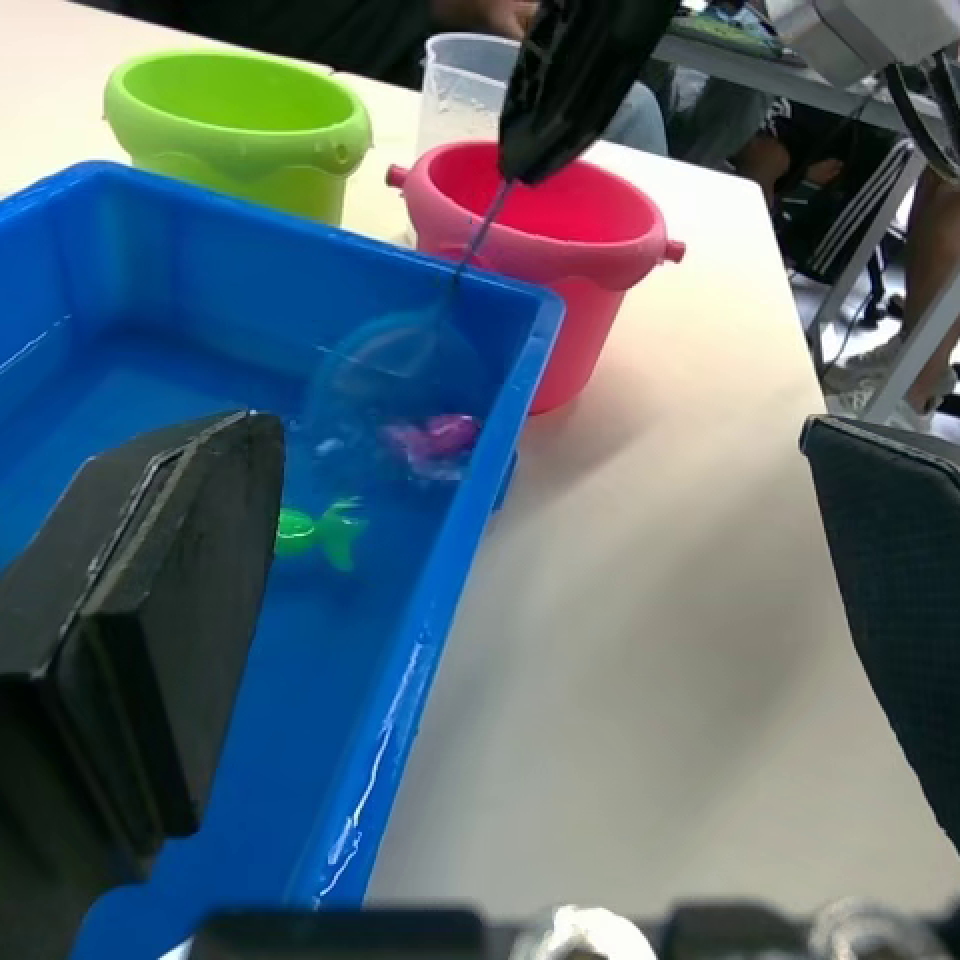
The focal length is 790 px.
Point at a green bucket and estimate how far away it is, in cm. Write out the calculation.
Position in the image: (311, 141)
Edge pixels: (109, 84), (360, 159)
Size in pixels = √((360 − 109)² + (159 − 84)²) = 262 px
Actual size ≈ 10.6 cm
Depth = focal length × actual size / size in pixels = 790 × 10.6 / 262 = 32.0 cm
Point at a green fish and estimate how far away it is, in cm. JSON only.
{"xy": [337, 529], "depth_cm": 25.9}
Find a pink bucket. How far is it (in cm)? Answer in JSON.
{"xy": [595, 251], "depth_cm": 29.7}
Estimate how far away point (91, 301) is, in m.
0.309
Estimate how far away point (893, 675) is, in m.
0.080
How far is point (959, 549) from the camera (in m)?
0.069
